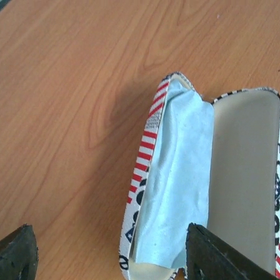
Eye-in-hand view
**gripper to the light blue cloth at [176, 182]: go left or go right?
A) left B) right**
B

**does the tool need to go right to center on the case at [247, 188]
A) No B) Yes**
B

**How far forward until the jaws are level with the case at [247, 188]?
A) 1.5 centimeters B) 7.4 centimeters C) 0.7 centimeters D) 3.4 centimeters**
B

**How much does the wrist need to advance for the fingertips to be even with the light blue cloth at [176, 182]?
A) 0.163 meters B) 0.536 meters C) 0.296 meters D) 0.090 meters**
D

